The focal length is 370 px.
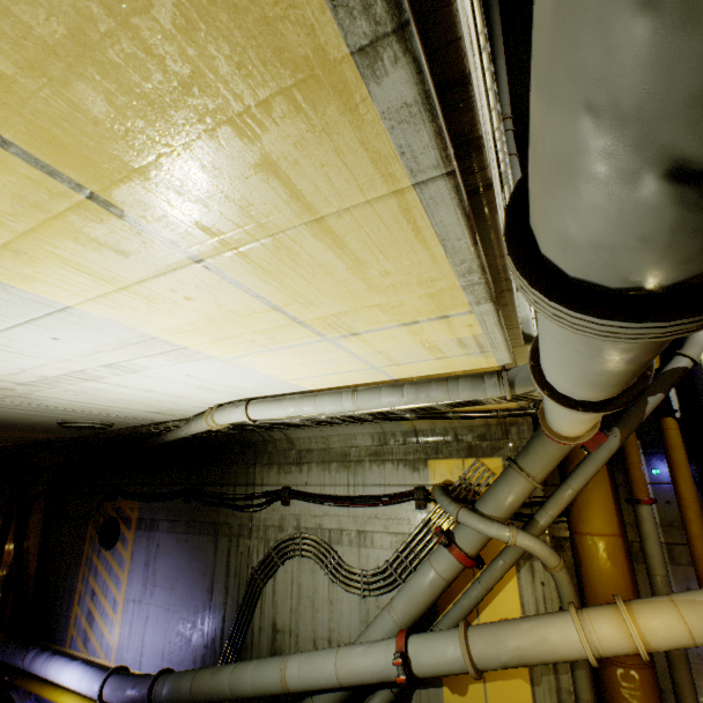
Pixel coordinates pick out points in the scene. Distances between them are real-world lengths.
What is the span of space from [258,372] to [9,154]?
8.51 feet

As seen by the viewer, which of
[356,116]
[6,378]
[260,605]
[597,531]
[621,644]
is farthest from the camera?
[260,605]

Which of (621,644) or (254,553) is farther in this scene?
(254,553)

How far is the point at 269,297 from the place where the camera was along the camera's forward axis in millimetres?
2111

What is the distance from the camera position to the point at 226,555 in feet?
27.3

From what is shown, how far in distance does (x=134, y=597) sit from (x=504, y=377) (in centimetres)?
1072

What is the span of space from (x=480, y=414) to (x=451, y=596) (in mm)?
3139

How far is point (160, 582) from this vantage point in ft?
29.4

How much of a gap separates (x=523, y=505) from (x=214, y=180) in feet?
21.0

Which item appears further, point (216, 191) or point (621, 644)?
point (621, 644)

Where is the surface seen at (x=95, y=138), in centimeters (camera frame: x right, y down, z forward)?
(-76, -63, 112)

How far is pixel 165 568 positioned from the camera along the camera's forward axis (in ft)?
29.6

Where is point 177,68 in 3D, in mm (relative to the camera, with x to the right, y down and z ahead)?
(-431, -701, 934)

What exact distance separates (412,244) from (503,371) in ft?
7.02

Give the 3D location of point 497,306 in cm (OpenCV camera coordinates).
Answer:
(89, -27, 225)

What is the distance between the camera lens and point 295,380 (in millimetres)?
3952

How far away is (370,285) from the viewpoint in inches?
77.9

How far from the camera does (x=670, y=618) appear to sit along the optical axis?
158 inches

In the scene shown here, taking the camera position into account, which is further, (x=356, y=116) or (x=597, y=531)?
(x=597, y=531)

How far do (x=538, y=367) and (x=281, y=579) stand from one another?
7.42 metres

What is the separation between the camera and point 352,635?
6.61 metres

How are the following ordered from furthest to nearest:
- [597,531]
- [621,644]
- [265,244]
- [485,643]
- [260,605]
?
[260,605] → [597,531] → [485,643] → [621,644] → [265,244]

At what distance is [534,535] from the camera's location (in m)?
5.24
